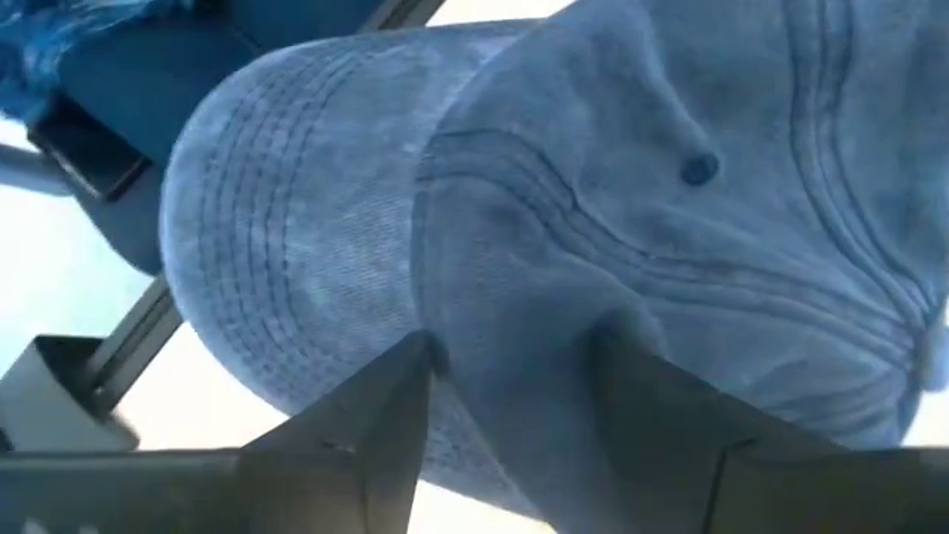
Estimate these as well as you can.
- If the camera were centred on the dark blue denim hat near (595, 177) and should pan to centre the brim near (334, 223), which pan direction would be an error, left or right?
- Right.
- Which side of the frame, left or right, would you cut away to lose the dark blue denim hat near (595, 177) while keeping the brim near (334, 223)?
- Right.
